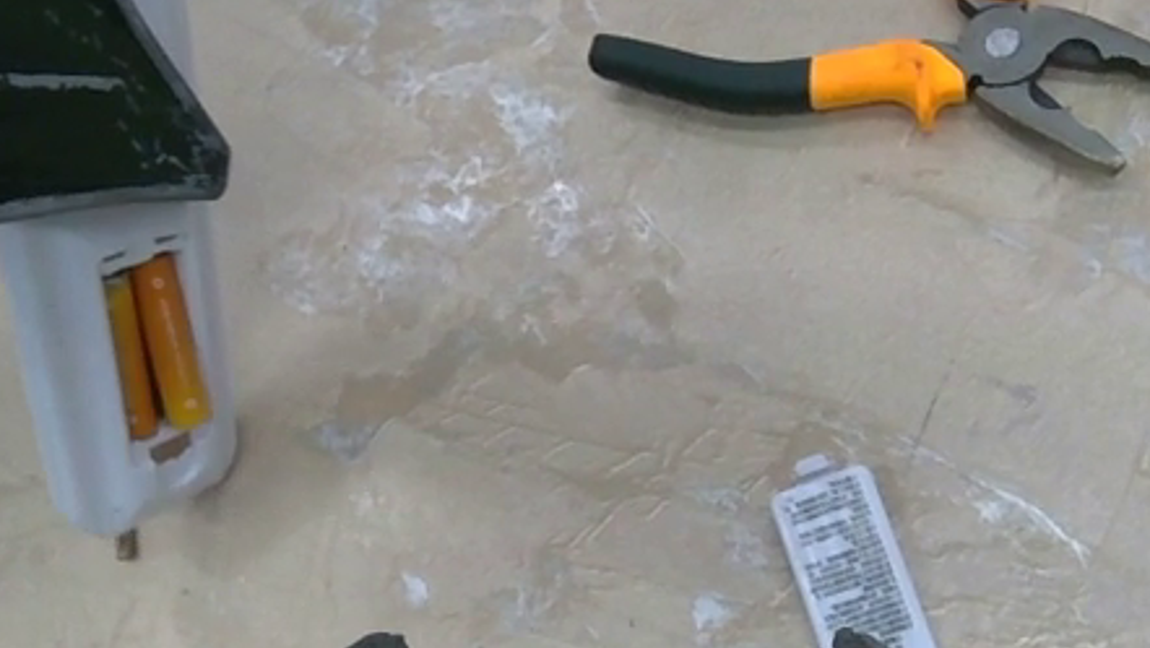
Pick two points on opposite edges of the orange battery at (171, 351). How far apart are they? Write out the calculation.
Real span ≈ 4.2 cm
Opposite edges: (150, 260), (190, 427)
Span in the image = √((190 - 150)² + (427 - 260)²) = 172 px
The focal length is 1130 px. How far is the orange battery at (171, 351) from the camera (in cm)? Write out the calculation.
Depth = focal length · real span / span in the image = 1130 · 4.2 / 172 = 27.6 cm
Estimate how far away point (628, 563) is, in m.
0.273
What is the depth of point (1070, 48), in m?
0.263
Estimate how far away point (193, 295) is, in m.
0.268
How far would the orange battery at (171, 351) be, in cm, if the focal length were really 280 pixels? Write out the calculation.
Depth = focal length · real span / span in the image = 280 · 4.2 / 172 = 6.8 cm
